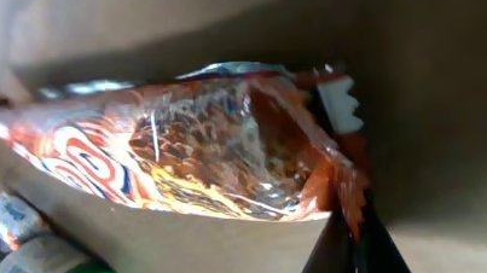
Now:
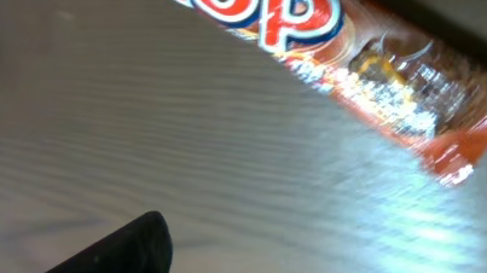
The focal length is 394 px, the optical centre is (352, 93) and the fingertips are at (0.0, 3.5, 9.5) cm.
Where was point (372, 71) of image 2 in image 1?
[174, 186]
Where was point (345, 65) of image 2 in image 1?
[158, 193]
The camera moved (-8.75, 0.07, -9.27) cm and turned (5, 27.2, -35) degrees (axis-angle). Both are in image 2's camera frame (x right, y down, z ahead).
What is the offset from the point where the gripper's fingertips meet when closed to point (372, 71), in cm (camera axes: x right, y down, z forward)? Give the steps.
Match in image 1: (174, 186)
Lens distortion: small
Without the rotation = (174, 186) rotated by (-5, -27.2, 35) degrees = (-190, 19)
Parallax in x = -190 - 372 = -562 px
Pixels from centre = -190 - 352 = -542 px
Depth = (focal length * move right - pixels from centre * move ahead) / parallax = (394 * (-8.75) - (-542) * (-9.27)) / (-562) = (-3447.5 - 5024.34) / (-562) = -8471.84 / (-562) = 15.1 cm
Right of the camera = (x - centre x) * depth / focal length = (372 - 352) * 15.1 / 394 = 0.8 cm
Down from the camera = (y - centre y) * depth / focal length = (71 - 93) * 15.1 / 394 = -0.8 cm
From the fingertips = (right, down, depth) - fingertips = (0.8, -0.8, 15.1) - (0.0, 3.5, 9.5) = (0.8, -4.3, 5.6) cm
If I closed now, would that point be between the fingertips? no
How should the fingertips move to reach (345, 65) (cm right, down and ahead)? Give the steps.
Match in image 1: (158, 193)
Lens distortion: small
Without the rotation = (158, 193) rotated by (-5, -27.2, 35) degrees = (-231, 11)
Parallax in x = -231 - 345 = -576 px
Pixels from centre = -231 - 352 = -583 px
Depth = (focal length * move right - pixels from centre * move ahead) / parallax = (394 * (-8.75) - (-583) * (-9.27)) / (-576) = (-3447.5 - 5404.41) / (-576) = -8851.91 / (-576) = 15.4 cm
Right of the camera = (x - centre x) * depth / focal length = (345 - 352) * 15.4 / 394 = -0.3 cm
Down from the camera = (y - centre y) * depth / focal length = (65 - 93) * 15.4 / 394 = -1.1 cm
From the fingertips = (right, down, depth) - fingertips = (-0.3, -1.1, 15.4) - (0.0, 3.5, 9.5) = (-0.3, -4.6, 5.9) cm
If I closed now, would that point be between the fingertips? no
